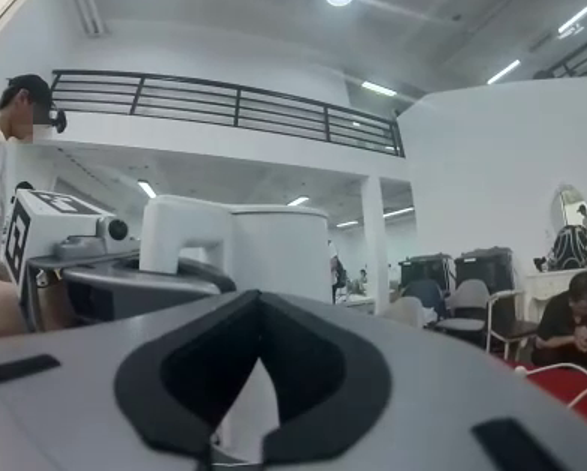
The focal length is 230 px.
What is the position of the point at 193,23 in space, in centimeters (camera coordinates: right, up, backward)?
(-159.2, 332.7, -240.1)

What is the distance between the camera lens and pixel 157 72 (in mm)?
2348

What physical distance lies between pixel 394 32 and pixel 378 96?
1.241 m

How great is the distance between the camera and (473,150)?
2.368m

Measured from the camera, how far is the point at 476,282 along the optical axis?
1849 millimetres

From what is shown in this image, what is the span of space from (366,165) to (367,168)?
0.164 ft

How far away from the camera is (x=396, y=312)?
1.687 metres

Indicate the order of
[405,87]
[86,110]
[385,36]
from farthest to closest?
[405,87] → [385,36] → [86,110]

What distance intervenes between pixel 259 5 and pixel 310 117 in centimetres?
199.0

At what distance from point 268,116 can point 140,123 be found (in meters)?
1.752

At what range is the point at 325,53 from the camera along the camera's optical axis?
3171 mm

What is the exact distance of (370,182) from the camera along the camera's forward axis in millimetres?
3175

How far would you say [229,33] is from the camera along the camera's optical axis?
269.7 centimetres

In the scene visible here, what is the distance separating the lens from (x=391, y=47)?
10.022 ft

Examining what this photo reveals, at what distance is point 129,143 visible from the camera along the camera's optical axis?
2142 millimetres

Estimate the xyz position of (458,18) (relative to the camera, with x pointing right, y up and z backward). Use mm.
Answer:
(3074, 3541, -2338)

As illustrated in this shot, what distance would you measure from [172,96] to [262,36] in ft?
6.183

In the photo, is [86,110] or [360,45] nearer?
[86,110]

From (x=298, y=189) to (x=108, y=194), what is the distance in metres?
3.995

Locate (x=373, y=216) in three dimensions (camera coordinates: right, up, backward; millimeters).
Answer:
(1136, 240, -3145)

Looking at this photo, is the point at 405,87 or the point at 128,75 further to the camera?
the point at 405,87

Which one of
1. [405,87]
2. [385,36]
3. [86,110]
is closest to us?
[86,110]

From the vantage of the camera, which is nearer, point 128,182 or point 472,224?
point 472,224
